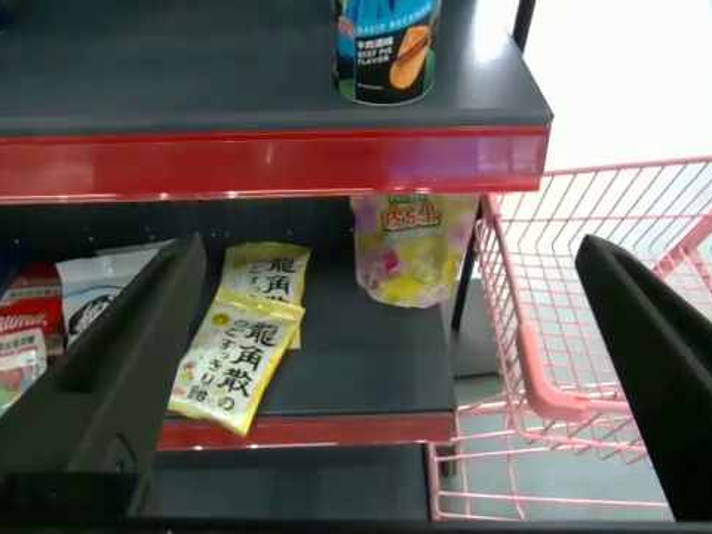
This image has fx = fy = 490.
1. If I'm looking through this camera, how far away is the cart near (558, 404)?
40.3 cm
2. What's the camera's distance to the pink-yellow bag near (413, 245)?
66.0 cm
3. Is the point at (330, 92) less than 10 cm from the camera?
no
